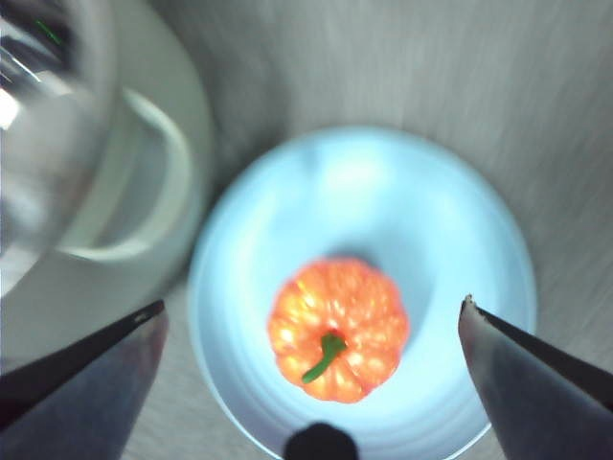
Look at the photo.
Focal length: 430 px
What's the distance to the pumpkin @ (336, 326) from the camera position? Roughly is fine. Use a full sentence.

The estimated depth of the pumpkin @ (336, 326) from the camera is 0.22 m.

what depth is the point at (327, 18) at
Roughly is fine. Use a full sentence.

From where the picture was taken, the point at (327, 18) is about 0.31 m away.

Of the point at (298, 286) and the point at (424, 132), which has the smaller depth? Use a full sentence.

Of the point at (298, 286) and the point at (424, 132), the one in front from the camera's view is the point at (298, 286).

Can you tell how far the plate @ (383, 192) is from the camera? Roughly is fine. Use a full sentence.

The z-distance from the camera to the plate @ (383, 192) is 0.28 m.

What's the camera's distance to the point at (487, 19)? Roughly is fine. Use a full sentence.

The distance from the camera to the point at (487, 19) is 0.29 m.

